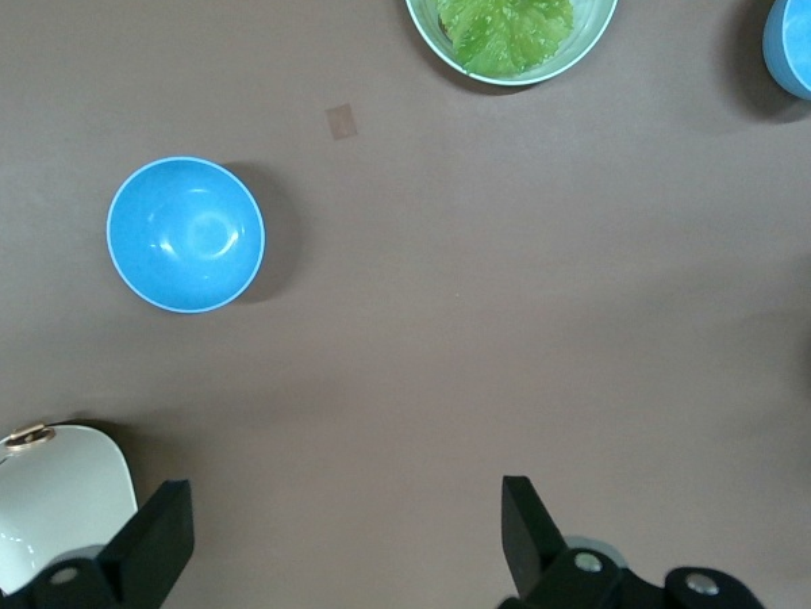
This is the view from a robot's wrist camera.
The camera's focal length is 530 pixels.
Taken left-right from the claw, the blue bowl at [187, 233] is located 17.4 cm left.
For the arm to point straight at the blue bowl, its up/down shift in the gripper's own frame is 8.6 cm up.
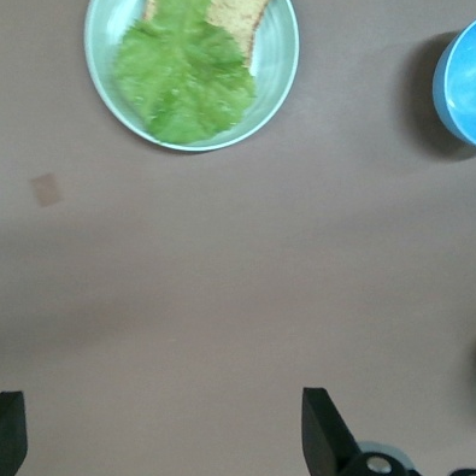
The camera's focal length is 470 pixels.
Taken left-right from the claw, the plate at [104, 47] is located 7.5 cm left.
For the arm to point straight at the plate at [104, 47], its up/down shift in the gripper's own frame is 20.1 cm up.
